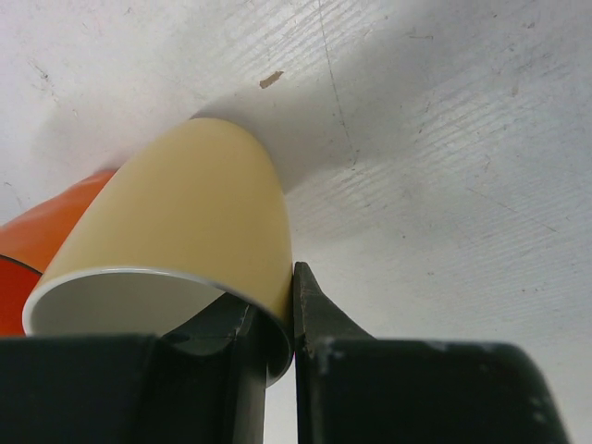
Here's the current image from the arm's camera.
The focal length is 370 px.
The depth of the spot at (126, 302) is 130 mm.
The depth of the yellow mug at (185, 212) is 102 mm.
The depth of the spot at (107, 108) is 191 mm.
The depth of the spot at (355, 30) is 144 mm.
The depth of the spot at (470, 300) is 205 mm.
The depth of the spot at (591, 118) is 141 mm.
